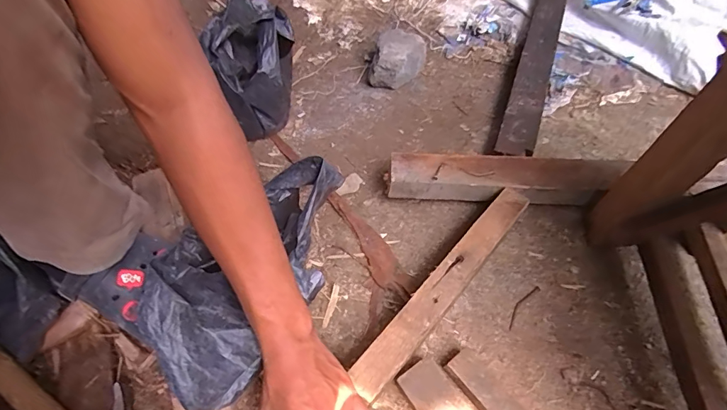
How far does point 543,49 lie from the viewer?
74.2cm

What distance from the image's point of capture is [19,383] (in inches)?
17.87

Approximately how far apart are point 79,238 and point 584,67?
0.821 m

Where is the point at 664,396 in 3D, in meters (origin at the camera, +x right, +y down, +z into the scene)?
(0.342, 0.217, 0.476)

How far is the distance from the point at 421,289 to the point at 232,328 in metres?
0.210

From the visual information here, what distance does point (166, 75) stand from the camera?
0.935 ft

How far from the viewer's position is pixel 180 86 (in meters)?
0.295

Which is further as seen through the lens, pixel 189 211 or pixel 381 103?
pixel 381 103

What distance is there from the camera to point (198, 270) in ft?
1.480

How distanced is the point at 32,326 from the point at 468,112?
68.2cm

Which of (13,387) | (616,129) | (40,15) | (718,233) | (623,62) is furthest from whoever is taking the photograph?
(623,62)

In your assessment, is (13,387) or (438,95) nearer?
(13,387)

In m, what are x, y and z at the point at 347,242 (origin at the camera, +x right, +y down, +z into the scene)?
(-0.023, 0.054, 0.591)

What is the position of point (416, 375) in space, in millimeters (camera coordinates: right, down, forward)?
(58, 187, 459)

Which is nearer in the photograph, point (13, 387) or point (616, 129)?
point (13, 387)

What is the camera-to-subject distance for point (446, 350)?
50.5 cm

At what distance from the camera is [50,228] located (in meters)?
0.337

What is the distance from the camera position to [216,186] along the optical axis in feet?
1.097

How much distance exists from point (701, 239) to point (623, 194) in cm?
11.6

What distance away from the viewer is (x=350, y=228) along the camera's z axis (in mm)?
600

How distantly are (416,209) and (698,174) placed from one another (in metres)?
0.327

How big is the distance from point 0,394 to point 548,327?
24.82 inches

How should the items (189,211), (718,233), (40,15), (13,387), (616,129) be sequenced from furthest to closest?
(616,129) → (718,233) → (13,387) → (189,211) → (40,15)
